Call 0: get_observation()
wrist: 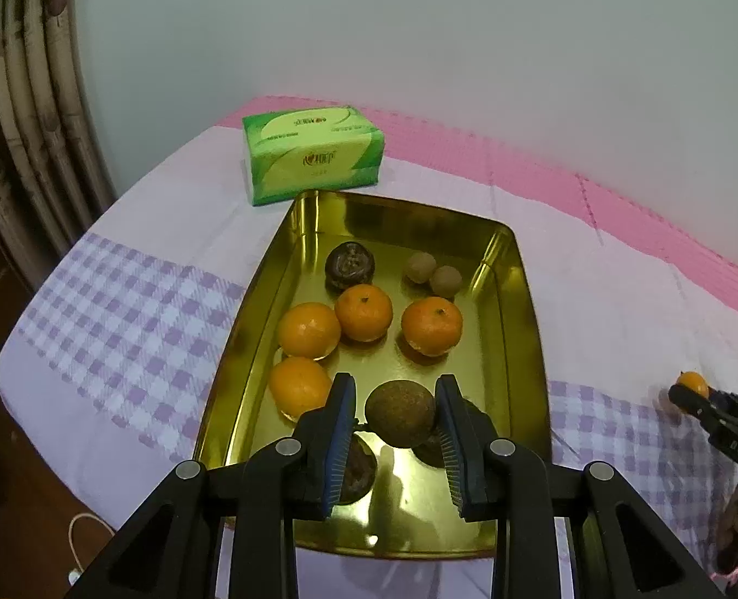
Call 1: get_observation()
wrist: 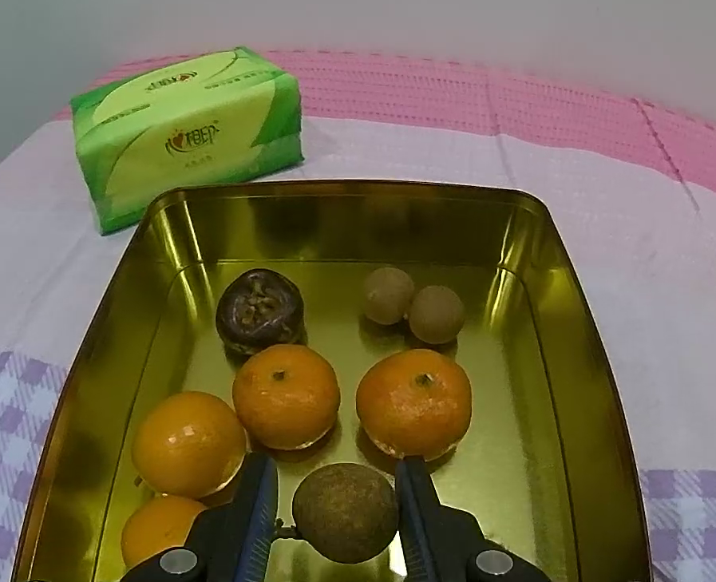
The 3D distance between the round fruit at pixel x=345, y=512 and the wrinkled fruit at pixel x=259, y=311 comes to 11.1 cm.
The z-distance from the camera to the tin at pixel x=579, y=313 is 16.4 cm.
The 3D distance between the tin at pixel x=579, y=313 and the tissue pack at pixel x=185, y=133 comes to 21.6 cm.
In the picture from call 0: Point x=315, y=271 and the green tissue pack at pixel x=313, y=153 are 11.5 cm apart.
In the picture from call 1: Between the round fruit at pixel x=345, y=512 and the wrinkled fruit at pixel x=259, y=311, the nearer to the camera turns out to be the round fruit.
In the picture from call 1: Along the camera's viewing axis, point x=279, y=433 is 16.1 cm out.
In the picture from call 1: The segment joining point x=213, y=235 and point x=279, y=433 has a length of 10.8 cm.
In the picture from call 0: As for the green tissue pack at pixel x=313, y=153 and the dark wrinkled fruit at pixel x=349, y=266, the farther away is the green tissue pack.
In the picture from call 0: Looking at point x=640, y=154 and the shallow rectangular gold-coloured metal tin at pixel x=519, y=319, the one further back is point x=640, y=154.
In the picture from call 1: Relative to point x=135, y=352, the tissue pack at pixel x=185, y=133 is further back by 6.7 cm.
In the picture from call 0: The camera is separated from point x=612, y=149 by 39.1 cm.
